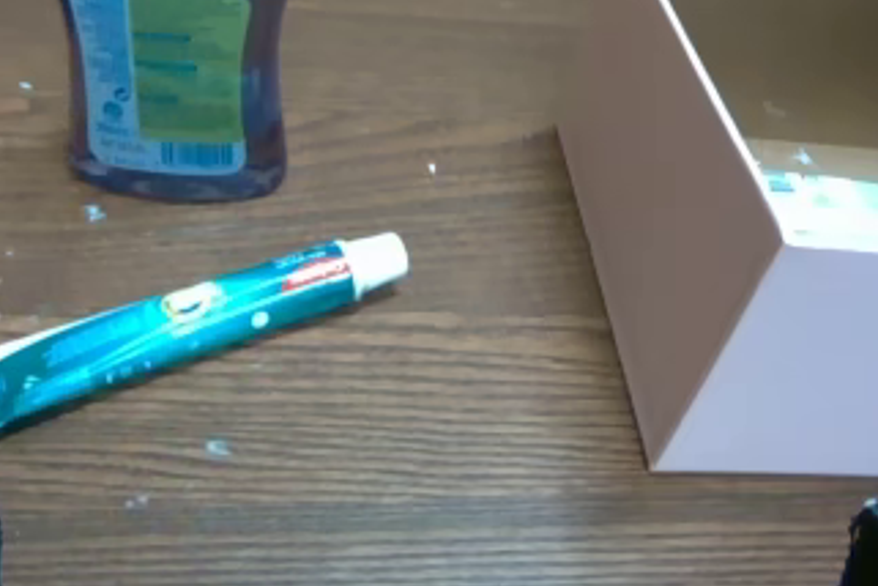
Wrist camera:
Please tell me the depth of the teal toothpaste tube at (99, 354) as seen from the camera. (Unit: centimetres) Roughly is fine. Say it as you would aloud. twenty-seven centimetres
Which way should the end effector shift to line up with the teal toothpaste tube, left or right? left
